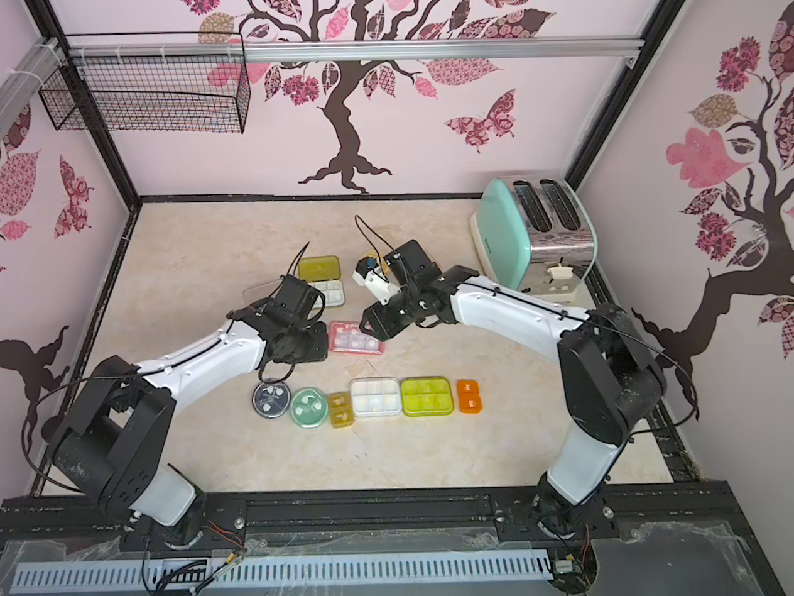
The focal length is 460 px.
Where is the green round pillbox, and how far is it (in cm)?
(308, 406), 86.4 cm
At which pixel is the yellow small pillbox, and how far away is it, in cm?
(342, 413), 84.5 cm
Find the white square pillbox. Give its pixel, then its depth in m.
(374, 396), 0.879 m
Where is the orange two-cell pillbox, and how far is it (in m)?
(470, 401), 0.864 m
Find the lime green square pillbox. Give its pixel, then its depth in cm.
(421, 396), 88.1 cm
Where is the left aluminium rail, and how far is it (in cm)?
(46, 55), 85.1 cm
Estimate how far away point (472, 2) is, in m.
0.900
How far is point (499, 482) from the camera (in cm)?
79.8
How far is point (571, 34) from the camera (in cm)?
96.8
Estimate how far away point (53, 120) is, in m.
0.862
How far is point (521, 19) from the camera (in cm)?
92.9
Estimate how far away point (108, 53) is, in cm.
91.6
